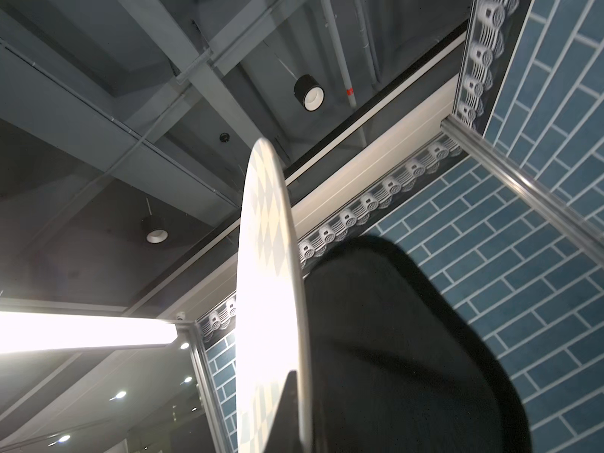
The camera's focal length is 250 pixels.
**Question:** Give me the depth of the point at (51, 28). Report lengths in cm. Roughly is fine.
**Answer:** 139

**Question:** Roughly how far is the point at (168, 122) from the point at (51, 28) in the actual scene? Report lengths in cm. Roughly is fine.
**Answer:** 67

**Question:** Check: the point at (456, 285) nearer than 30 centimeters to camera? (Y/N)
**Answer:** N

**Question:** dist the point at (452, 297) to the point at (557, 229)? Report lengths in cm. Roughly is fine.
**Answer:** 26

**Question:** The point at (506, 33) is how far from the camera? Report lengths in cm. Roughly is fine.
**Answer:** 45

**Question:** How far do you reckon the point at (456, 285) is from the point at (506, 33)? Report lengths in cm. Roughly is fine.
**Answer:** 47

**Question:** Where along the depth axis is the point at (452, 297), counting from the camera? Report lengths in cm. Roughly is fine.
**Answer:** 59

